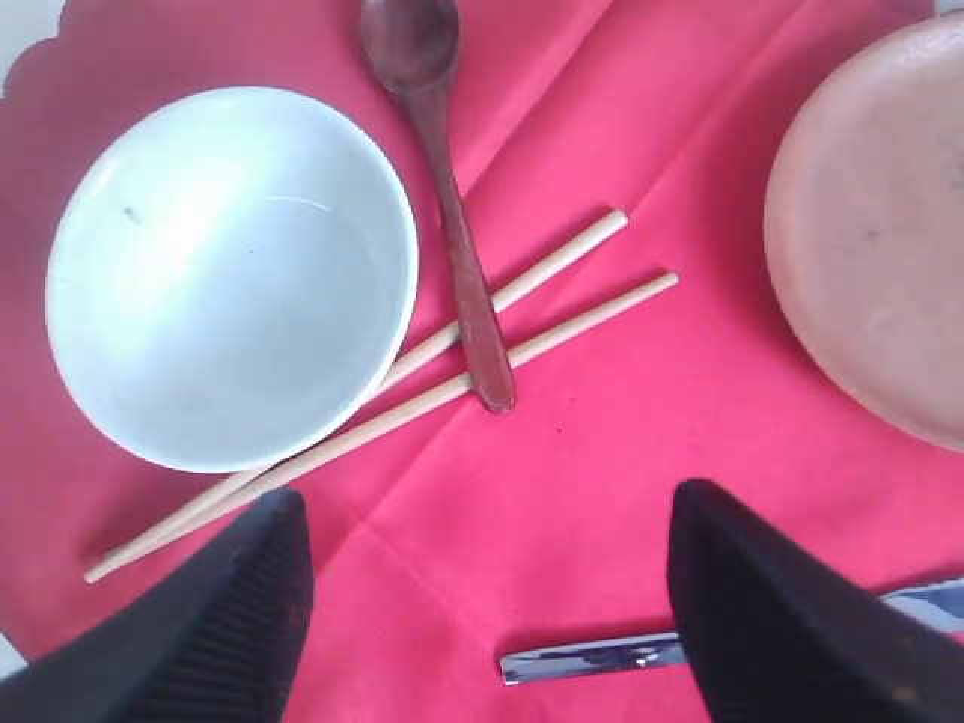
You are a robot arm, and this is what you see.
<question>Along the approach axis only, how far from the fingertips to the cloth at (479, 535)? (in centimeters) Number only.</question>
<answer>12.5</answer>
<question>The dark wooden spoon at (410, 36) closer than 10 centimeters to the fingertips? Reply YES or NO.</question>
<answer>NO</answer>
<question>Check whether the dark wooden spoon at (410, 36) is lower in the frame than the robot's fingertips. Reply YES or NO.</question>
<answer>NO</answer>
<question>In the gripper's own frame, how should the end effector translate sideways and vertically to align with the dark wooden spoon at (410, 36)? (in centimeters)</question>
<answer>left: 2.7 and up: 8.0</answer>
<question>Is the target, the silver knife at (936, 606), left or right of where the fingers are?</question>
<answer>right</answer>
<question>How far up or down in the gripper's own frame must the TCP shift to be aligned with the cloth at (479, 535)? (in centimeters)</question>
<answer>down: 8.9</answer>
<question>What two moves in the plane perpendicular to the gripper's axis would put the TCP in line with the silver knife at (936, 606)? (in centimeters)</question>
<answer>right: 14.6 and down: 9.2</answer>
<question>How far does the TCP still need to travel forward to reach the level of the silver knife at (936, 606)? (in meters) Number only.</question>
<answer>0.091</answer>
